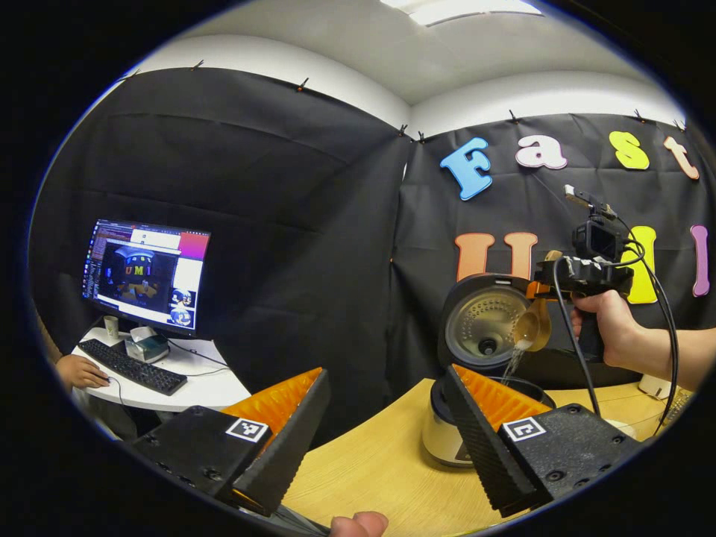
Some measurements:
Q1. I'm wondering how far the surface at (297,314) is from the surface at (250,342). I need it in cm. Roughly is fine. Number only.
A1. 20

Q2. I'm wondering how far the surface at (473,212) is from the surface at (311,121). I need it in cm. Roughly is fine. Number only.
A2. 81

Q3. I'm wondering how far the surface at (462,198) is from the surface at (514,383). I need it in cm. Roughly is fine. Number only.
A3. 85

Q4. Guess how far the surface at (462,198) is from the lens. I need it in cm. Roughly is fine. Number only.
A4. 91

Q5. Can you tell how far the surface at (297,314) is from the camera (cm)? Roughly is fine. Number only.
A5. 80

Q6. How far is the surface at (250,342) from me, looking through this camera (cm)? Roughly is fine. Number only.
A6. 70

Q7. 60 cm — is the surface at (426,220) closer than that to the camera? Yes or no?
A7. no

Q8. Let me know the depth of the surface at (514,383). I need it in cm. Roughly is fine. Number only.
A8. 34

